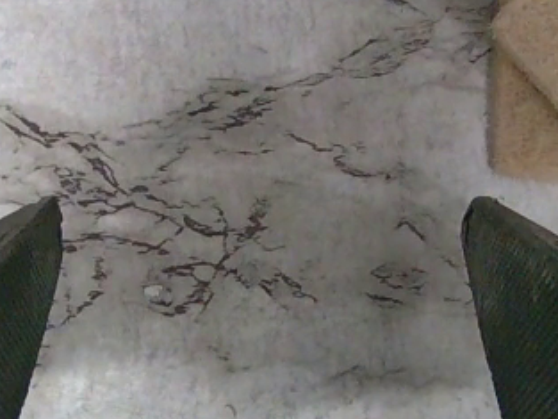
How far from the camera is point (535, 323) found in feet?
0.37

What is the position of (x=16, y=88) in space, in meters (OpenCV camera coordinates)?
(-0.070, -0.032, 0.183)

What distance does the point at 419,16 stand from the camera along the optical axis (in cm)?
19.4

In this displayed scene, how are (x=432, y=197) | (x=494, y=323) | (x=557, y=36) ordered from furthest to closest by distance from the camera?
1. (x=432, y=197)
2. (x=557, y=36)
3. (x=494, y=323)

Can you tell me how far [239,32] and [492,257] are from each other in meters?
0.10

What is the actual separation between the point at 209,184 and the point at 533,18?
0.294 feet

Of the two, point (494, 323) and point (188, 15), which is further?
point (188, 15)

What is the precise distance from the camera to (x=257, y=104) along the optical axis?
0.613 feet

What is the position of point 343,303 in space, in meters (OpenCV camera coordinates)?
(0.016, 0.023, 0.180)

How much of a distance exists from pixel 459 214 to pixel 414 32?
0.171 feet

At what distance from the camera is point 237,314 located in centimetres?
17.8

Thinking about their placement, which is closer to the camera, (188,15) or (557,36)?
(557,36)

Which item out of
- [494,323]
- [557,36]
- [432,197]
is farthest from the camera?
[432,197]

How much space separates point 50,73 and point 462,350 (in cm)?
12.9

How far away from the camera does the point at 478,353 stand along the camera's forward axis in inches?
7.10

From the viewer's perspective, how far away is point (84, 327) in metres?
0.17

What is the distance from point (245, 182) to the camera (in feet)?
0.60

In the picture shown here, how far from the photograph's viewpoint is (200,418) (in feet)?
0.57

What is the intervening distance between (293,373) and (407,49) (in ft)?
0.30

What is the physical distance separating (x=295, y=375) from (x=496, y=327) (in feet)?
0.20

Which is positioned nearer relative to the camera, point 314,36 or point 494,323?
point 494,323

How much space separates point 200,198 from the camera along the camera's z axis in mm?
182

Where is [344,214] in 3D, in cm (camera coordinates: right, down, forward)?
(1.7, 0.1, 18.4)
